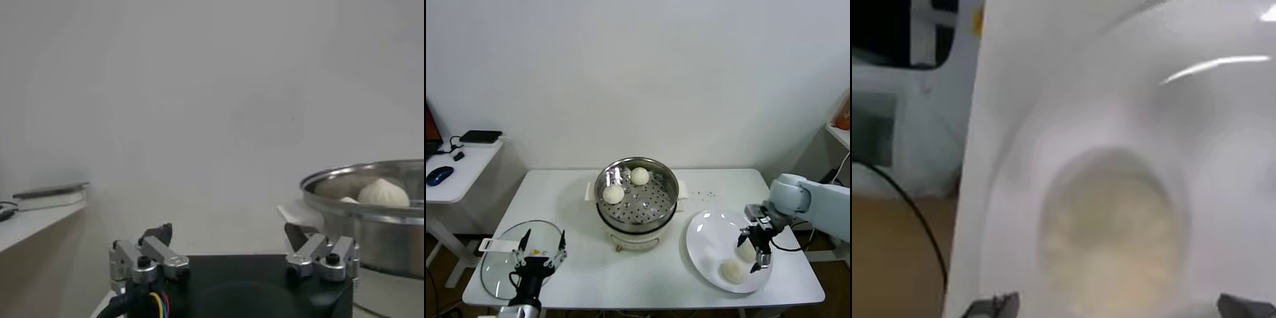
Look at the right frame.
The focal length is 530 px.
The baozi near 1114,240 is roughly 8.5 cm across.
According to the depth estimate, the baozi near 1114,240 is 31.1 cm from the camera.
